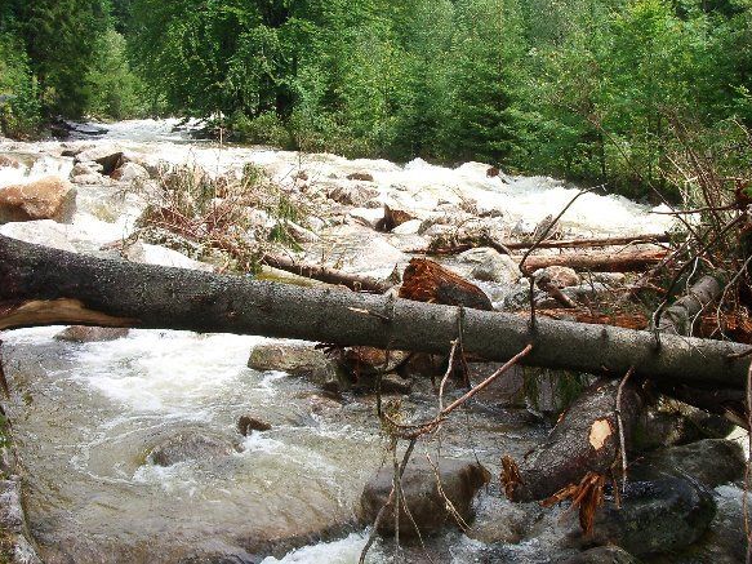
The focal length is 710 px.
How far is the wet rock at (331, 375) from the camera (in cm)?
597.9
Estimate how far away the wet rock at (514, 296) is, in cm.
642.4
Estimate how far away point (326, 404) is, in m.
5.602
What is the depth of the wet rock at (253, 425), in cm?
510.2
